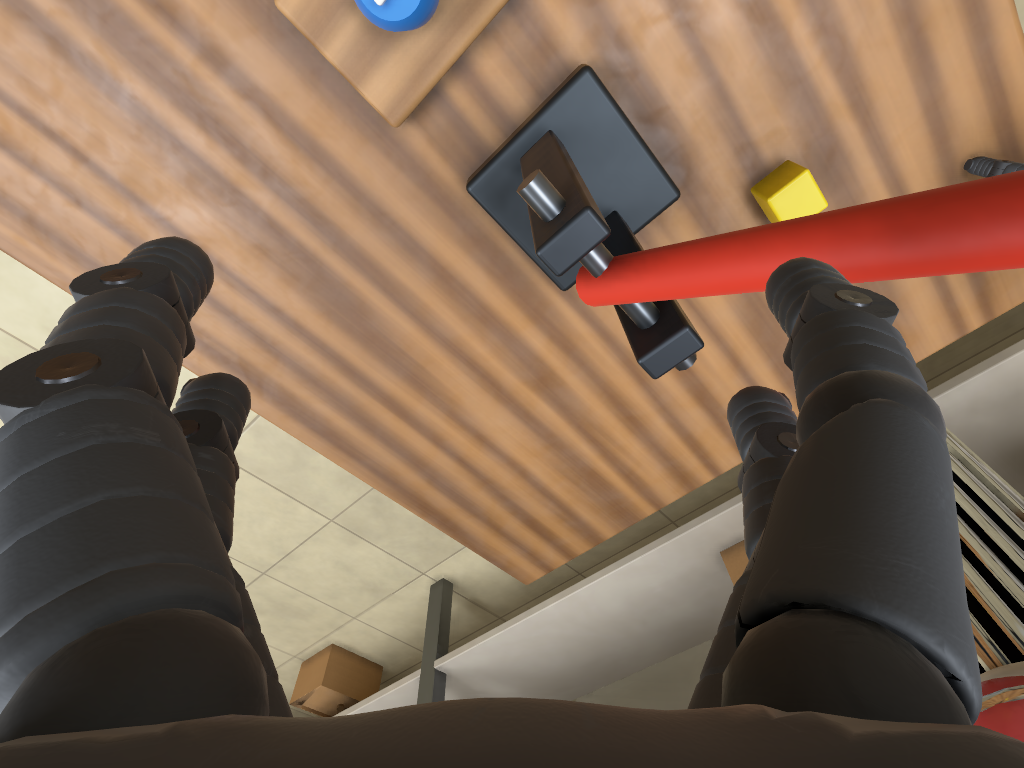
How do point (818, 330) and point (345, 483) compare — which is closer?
point (818, 330)

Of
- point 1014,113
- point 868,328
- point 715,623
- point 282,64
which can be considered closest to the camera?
point 868,328

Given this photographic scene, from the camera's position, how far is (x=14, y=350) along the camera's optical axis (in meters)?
1.478

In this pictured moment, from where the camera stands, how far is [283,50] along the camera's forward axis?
421 millimetres

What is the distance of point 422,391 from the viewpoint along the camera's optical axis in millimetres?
617

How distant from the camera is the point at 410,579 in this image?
2130 mm

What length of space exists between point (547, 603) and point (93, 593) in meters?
1.742

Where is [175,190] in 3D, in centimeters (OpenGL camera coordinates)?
(-31.0, 17.8, -48.0)

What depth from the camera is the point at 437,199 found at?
1.610 ft

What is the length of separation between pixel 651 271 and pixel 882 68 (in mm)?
366

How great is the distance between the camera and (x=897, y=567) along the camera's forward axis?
1.92 inches

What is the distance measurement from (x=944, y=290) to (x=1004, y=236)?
529 millimetres

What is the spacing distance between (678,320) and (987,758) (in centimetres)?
28.1

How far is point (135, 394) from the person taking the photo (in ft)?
0.228

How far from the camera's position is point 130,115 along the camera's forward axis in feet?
1.458

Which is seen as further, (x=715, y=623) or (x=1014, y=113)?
(x=715, y=623)

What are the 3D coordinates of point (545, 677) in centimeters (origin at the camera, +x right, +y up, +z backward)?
(12.1, -106.0, -188.5)

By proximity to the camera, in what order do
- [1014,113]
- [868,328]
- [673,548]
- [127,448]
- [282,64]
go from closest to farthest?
[127,448] → [868,328] → [282,64] → [1014,113] → [673,548]

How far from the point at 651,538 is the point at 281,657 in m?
1.810

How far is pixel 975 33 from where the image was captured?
426 mm

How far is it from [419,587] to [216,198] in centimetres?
196.5

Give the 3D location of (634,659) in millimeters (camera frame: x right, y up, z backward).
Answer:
(429, -965, -1828)

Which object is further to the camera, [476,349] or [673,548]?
[673,548]
